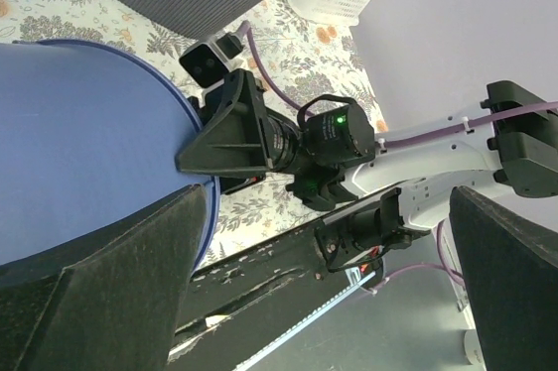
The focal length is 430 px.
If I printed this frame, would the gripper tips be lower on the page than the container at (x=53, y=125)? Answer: Yes.
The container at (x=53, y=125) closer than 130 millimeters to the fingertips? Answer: No.
